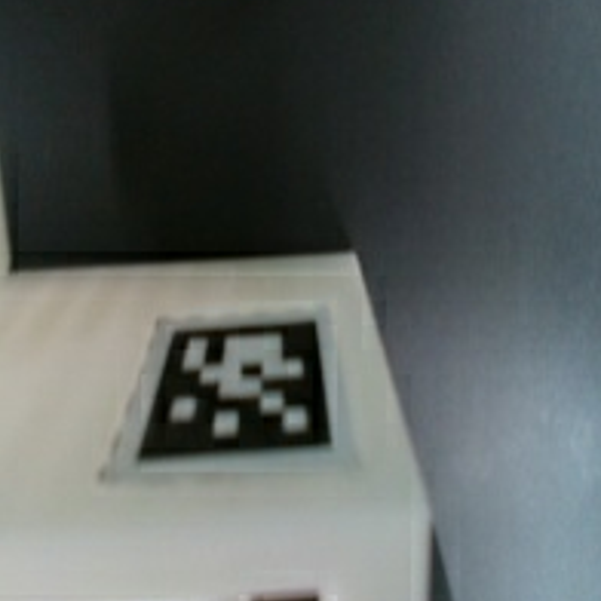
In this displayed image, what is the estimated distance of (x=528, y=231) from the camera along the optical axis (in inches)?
3.27

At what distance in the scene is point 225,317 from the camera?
3.09 inches

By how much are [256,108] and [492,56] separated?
1.49 inches

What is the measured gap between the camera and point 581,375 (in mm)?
88

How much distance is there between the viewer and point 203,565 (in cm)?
4.6

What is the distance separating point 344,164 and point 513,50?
0.028 m

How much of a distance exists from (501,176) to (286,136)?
0.036 metres

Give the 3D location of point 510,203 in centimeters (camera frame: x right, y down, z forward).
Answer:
(3.5, -0.9, 8.2)

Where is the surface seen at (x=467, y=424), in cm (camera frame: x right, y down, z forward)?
(3.1, 1.3, 9.0)

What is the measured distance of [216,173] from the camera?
80mm

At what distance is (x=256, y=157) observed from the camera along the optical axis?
0.080 m

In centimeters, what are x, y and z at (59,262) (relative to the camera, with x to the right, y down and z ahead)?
(-4.1, -0.4, 8.3)

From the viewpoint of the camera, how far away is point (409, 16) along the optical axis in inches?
2.99

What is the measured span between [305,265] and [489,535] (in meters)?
0.048

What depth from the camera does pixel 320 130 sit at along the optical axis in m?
0.079

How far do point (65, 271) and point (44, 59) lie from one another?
0.065 feet

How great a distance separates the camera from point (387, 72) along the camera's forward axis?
77 millimetres

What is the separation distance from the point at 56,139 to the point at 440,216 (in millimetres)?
64
